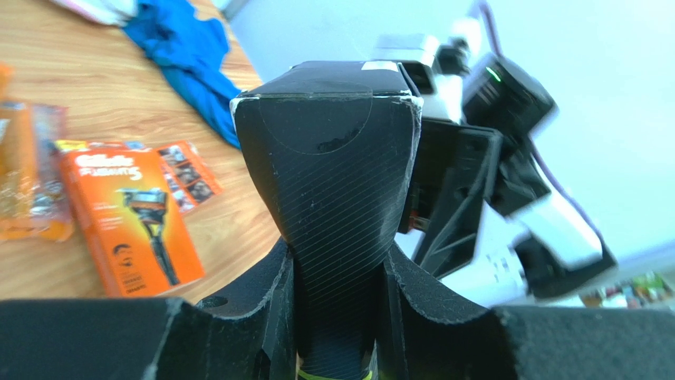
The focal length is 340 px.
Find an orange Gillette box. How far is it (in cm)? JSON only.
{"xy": [141, 248], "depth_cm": 37.3}
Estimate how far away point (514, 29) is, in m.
0.69
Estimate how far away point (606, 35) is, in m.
0.64
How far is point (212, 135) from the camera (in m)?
0.63
